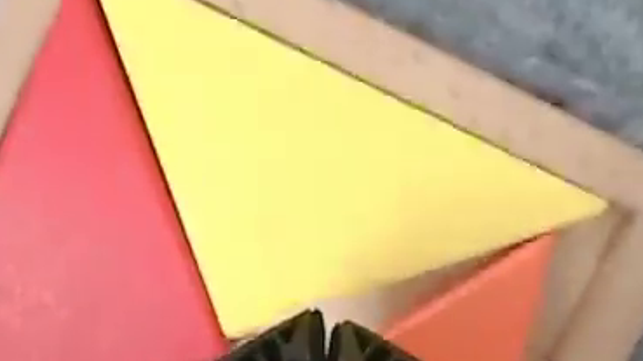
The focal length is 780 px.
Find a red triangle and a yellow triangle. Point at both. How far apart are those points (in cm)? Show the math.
Red triangle: at (68, 302), depth ≈ 13.3 cm
Yellow triangle: at (318, 187), depth ≈ 13.2 cm
Gap across the image ≈ 4.6 cm
Depth gap = 13.3 − 13.2 = 0.1 cm
Total distance = √(gap across the image² + depth gap²) = √(4.6² + 0.1²) = 4.6 cm
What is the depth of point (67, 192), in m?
0.131
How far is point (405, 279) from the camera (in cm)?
13.8
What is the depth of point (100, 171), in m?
0.131
